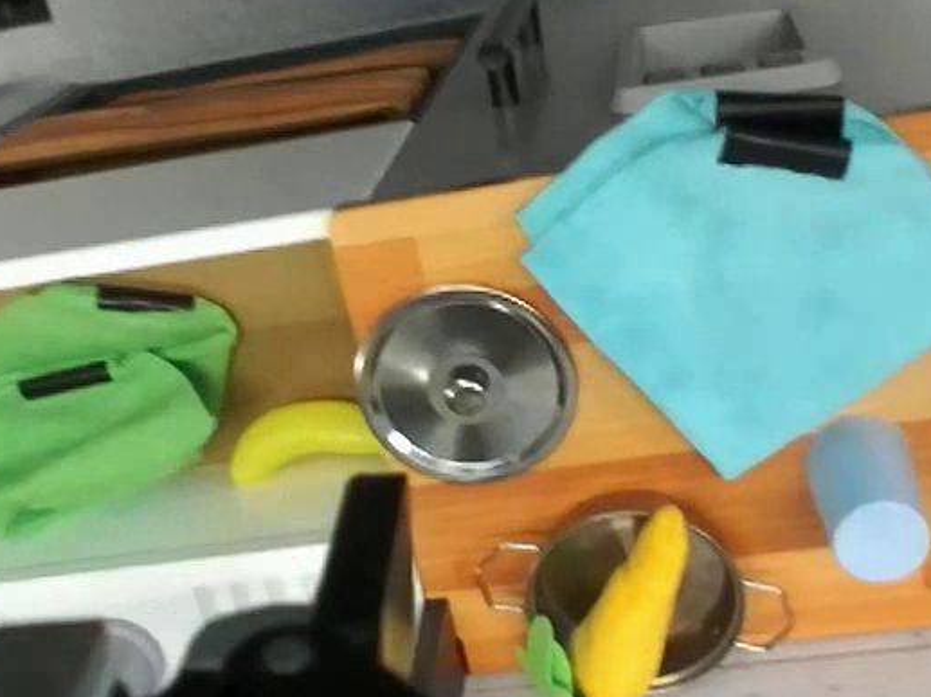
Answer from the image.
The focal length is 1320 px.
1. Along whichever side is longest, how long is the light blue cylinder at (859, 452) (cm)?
about 7.6 centimeters
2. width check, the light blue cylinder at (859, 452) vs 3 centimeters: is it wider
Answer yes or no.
yes
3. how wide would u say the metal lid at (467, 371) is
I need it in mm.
about 99 millimeters
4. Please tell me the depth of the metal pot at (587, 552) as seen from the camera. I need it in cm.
about 61.3 centimeters
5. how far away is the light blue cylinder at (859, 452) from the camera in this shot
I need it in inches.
about 22.3 inches
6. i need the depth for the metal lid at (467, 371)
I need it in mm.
about 592 millimeters
